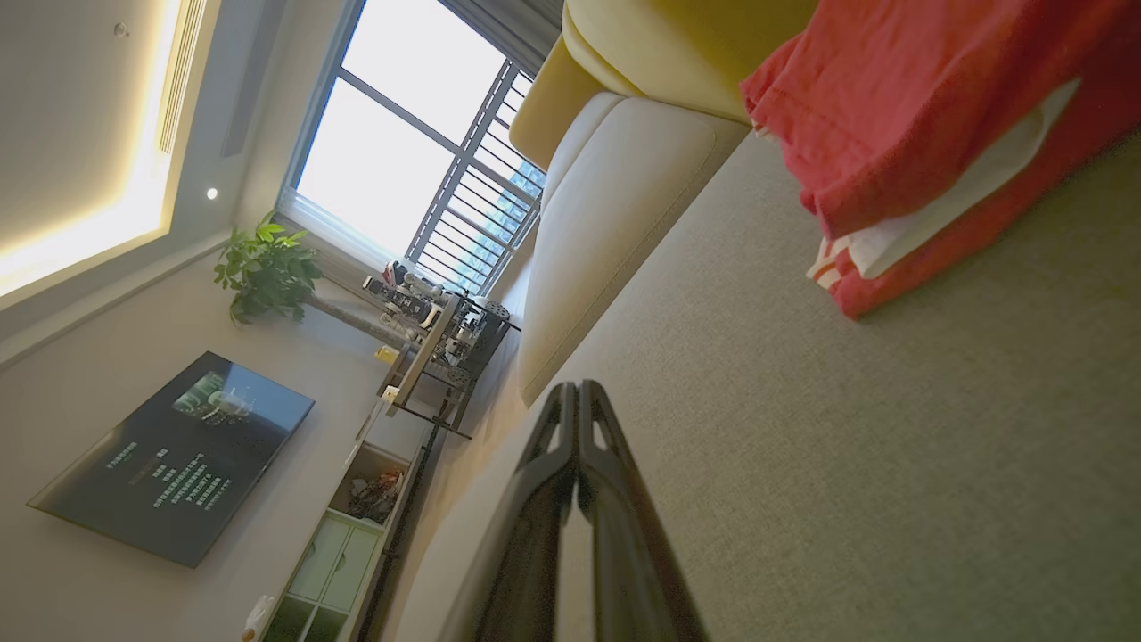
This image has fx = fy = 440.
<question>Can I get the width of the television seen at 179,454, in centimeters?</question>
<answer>76 cm</answer>
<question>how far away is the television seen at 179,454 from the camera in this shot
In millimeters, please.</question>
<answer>2273 mm</answer>
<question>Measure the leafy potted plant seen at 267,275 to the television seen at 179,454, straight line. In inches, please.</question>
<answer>58 in</answer>
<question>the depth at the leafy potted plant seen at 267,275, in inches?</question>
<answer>127 in</answer>
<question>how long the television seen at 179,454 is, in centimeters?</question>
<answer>116 cm</answer>
